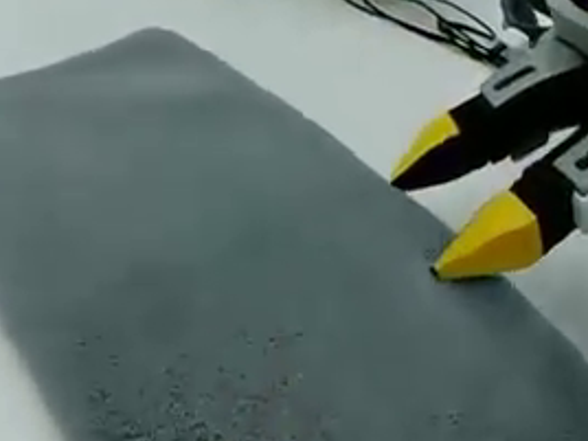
Which lies at the greater depth: the grey towel located at column 249, row 281 or pixel column 286, row 132?
pixel column 286, row 132
Which lies at the greater depth: pixel column 297, row 69 or pixel column 420, row 338?
pixel column 297, row 69
Which lies at the greater depth: pixel column 178, row 117 or pixel column 503, row 431?
pixel column 178, row 117
Which lies at the greater depth: pixel column 453, row 115 or pixel column 213, row 207?
pixel column 453, row 115
What is the true 3D distance from pixel column 213, row 207 to the grey towel located at column 249, row 281?
~3.9cm
